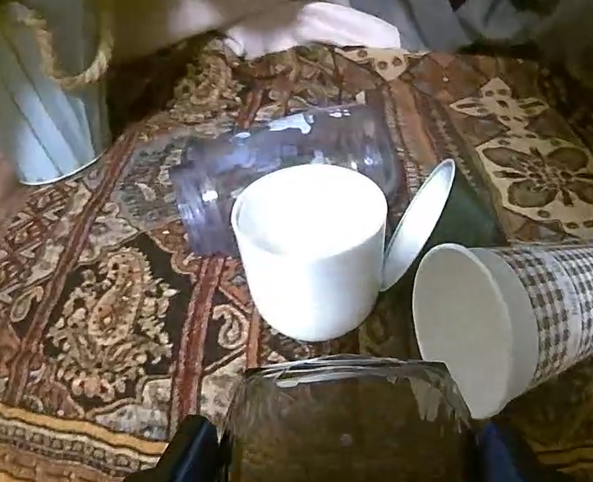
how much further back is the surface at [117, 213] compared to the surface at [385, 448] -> 9.8 in
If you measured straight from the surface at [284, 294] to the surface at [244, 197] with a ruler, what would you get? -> 2.0 in
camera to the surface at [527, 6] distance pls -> 16.0 in
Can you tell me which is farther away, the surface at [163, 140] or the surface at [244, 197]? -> the surface at [163, 140]
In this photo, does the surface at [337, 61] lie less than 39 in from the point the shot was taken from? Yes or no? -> yes
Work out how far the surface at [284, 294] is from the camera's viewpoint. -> 8.7 in
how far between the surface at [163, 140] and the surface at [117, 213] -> 3.8 in
